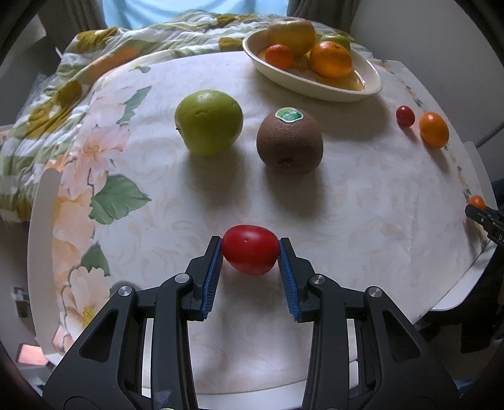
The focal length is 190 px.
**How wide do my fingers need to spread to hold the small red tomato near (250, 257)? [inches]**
1.3 inches.

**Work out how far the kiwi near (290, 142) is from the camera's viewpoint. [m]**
0.127 metres.

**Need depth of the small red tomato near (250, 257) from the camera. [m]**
0.098 metres.

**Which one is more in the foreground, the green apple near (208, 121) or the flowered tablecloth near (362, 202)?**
The green apple.

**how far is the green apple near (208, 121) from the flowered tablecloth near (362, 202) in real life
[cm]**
14.1 centimetres.

